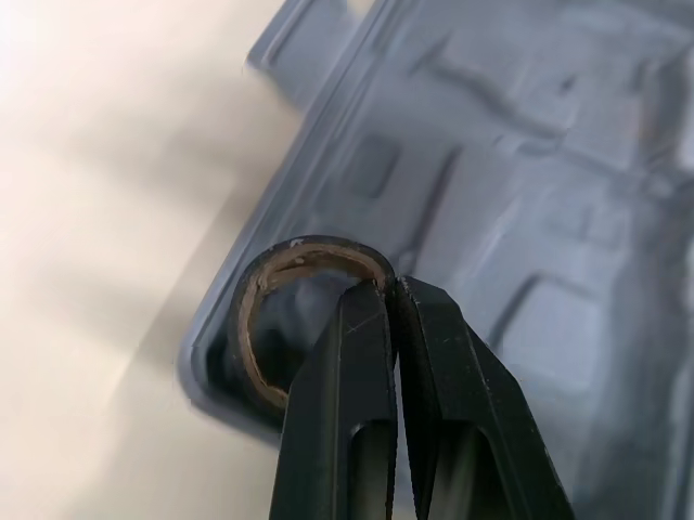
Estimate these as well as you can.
How far does the camera sit from the spot at pixel [553, 285]?
Approximately 12.3 centimetres.

depth from camera for the dark tape roll at [252, 314]
Approximately 9.7 centimetres.

Is it the spot at pixel [343, 299] or the spot at pixel [101, 275] that's farther from the camera?
The spot at pixel [101, 275].

